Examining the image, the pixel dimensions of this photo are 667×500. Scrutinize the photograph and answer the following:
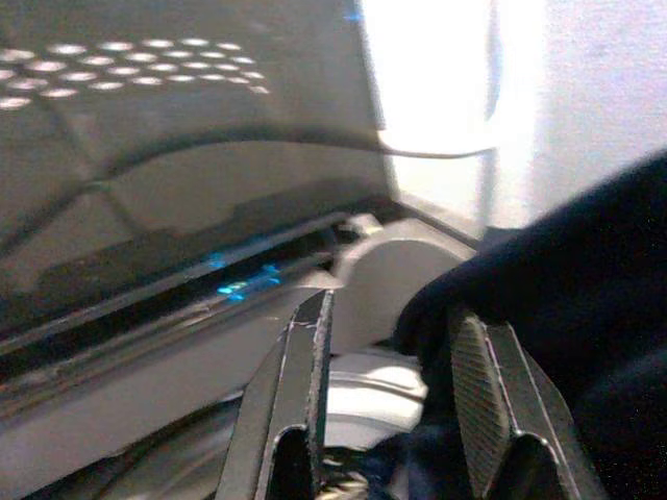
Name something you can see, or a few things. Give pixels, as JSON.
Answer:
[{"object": "cloth", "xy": [563, 292]}]

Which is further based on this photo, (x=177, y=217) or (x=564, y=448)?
(x=177, y=217)

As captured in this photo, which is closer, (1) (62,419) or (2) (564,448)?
(2) (564,448)

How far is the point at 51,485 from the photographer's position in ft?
0.95

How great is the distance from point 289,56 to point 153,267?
16.8 cm

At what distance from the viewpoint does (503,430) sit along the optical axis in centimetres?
7.1

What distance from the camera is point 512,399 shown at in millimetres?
72

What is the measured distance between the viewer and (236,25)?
0.860 feet

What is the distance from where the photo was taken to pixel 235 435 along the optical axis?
6.8cm

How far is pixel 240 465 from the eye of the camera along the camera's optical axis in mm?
63

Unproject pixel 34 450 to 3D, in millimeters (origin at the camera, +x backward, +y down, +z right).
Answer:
(-254, 121, -182)

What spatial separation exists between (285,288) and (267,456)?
0.23 m

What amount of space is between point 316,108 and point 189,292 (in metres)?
0.15

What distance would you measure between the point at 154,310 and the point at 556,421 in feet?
0.87

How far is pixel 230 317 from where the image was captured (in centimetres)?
29.0

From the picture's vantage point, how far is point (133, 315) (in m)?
0.28

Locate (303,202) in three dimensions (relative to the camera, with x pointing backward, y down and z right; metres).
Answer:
(-0.318, -0.035, -0.025)

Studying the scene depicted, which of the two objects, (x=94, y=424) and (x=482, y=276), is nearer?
(x=482, y=276)
